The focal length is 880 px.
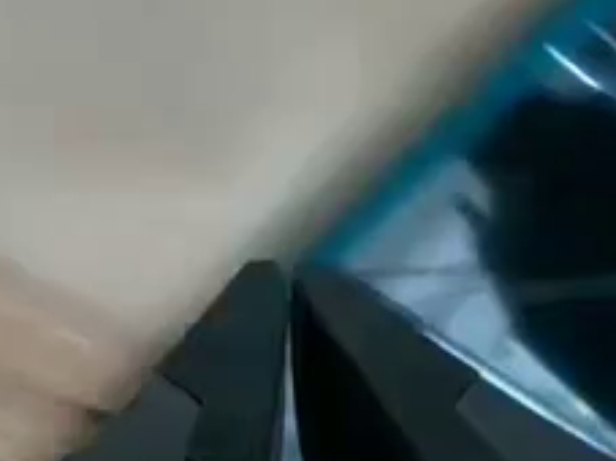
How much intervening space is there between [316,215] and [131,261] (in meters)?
0.029

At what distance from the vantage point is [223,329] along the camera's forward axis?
8.2cm

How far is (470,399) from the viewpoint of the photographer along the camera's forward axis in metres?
0.071

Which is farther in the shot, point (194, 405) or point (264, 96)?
point (264, 96)

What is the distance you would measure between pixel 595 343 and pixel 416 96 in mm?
52

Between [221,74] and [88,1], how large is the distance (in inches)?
0.82

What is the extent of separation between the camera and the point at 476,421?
6.8 cm

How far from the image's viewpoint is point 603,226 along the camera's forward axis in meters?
0.140

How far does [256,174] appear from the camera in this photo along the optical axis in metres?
0.131

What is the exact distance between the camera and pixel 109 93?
0.392ft

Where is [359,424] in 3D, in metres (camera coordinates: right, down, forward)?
(0.004, 0.016, 0.076)

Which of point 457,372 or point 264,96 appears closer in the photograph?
point 457,372

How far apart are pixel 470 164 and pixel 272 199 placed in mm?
29

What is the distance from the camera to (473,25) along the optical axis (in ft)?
0.415

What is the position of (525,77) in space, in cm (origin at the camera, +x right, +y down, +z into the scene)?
(3.0, -2.2, 12.6)

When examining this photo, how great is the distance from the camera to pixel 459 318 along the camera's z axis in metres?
0.140

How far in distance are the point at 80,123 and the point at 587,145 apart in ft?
0.241

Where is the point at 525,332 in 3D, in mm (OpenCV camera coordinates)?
(34, 16, 145)

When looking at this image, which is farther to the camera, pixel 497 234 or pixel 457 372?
pixel 497 234

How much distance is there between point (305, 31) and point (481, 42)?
2.5 cm

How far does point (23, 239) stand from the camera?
0.127m
